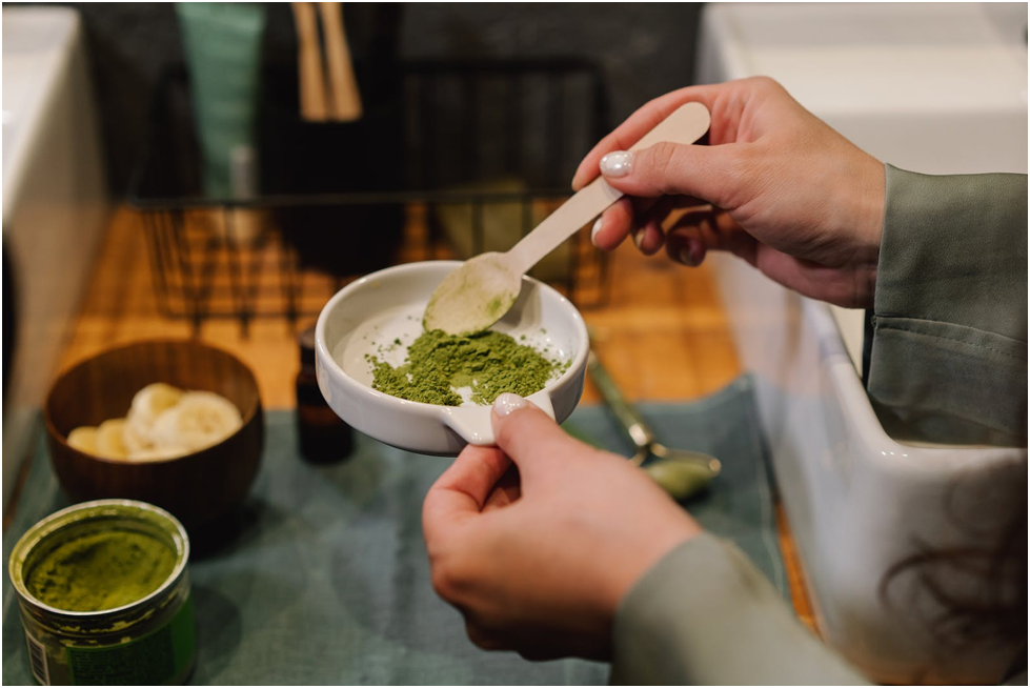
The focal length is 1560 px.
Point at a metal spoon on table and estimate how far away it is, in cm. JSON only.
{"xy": [666, 459], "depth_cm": 84.0}
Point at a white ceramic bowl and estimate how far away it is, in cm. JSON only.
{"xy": [401, 320], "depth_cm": 68.6}
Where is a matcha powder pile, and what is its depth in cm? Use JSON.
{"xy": [464, 369], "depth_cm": 65.3}
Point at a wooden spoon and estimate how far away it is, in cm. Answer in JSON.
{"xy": [507, 269], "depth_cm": 67.2}
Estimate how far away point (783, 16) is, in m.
0.947
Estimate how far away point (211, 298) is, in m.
0.962
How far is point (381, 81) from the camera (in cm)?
94.1
